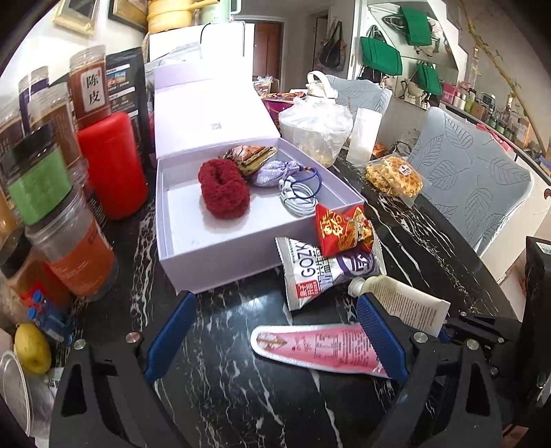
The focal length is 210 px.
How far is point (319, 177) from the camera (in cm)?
29.1
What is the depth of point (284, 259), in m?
0.190
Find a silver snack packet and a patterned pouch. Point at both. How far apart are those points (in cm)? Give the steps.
Silver snack packet: pixel (317, 272), depth: about 18.6 cm
Patterned pouch: pixel (253, 155), depth: about 30.3 cm
Gap in the image plane: about 16.8 cm
Depth gap = 30.3 - 18.6 = 11.7 cm
Straight-line distance = sqrt(gap in the image plane^2 + depth gap^2) = sqrt(16.8^2 + 11.7^2) = 20.5 cm
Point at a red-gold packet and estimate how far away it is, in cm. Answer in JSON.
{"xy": [344, 229], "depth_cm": 17.9}
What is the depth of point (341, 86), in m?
0.731
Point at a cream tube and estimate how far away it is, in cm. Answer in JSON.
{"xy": [399, 300], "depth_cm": 14.4}
